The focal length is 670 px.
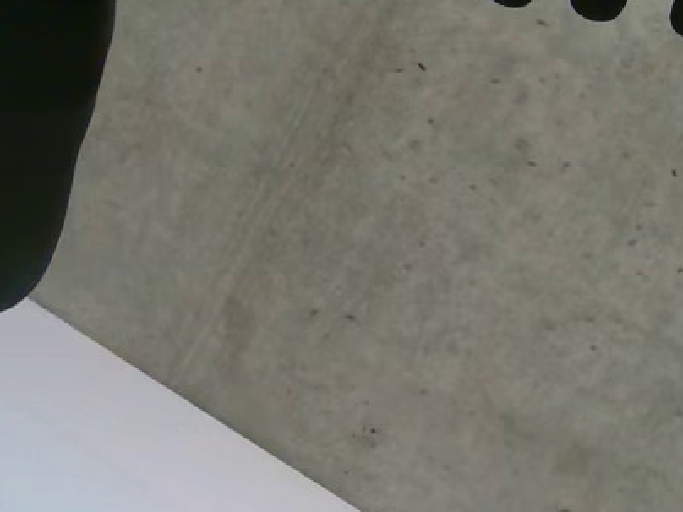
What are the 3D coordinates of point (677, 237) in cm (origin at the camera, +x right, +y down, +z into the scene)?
(31.7, -1.7, 60.6)

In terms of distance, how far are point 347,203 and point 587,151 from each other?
242 millimetres

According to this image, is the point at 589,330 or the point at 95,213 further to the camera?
the point at 95,213

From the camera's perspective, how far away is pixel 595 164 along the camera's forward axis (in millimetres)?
623

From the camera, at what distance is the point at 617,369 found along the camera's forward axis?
62.2 centimetres

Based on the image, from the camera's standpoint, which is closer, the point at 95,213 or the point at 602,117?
the point at 602,117

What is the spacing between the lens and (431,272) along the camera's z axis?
664 mm

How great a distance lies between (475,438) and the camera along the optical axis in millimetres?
657

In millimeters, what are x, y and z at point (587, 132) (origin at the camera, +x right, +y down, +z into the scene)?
(237, -119, 624)

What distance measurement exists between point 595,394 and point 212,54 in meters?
0.525

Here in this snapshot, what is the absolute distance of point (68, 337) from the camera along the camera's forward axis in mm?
735

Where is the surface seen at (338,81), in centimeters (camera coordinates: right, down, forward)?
(-0.2, -17.9, 68.4)

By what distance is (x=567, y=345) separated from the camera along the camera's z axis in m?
0.633

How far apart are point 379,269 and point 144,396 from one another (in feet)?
0.888

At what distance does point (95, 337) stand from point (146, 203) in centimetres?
16.0

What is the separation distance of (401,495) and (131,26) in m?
0.578

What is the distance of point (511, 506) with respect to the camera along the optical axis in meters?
0.650

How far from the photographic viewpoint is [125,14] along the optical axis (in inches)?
29.22

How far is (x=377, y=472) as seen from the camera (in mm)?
683

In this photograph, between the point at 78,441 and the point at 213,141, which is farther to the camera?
the point at 213,141

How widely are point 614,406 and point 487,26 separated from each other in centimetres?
39.1
